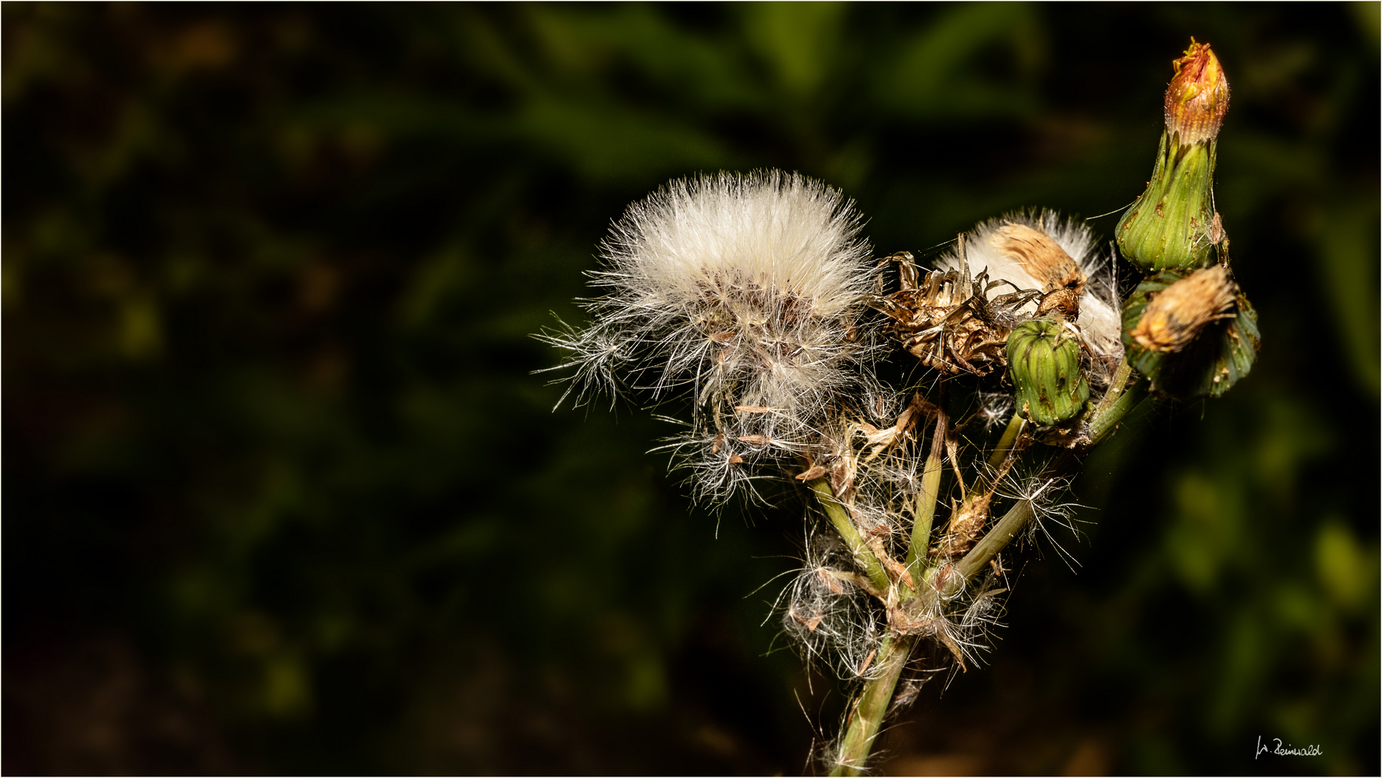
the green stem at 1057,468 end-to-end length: 0.8 inches
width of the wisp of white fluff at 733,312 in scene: 0.8 inches
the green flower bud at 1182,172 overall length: 0.6 inches
